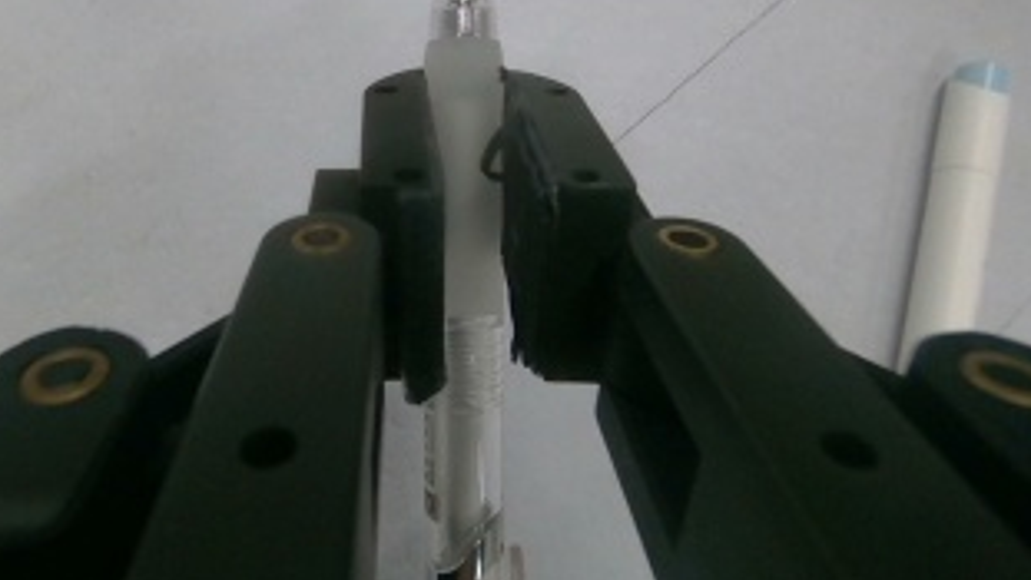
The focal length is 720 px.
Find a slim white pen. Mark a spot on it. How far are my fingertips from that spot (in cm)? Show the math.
Where the fingertips would meet: at (446, 170), depth ≈ 10.8 cm
Slim white pen: at (969, 147), depth ≈ 16.7 cm
Forward = object depth - fingertip depth = 16.7 - 10.8 = 5.9 cm
Right of the fingertips ≈ 12.5 cm
Down from the fingertips ≈ -0.8 cm
Distance = √(forward² + right² + down²) = √(5.9² + 12.5² + (-0.8)²) = 13.8 cm
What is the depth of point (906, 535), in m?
0.048
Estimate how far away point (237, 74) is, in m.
0.161
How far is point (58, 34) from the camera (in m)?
0.158
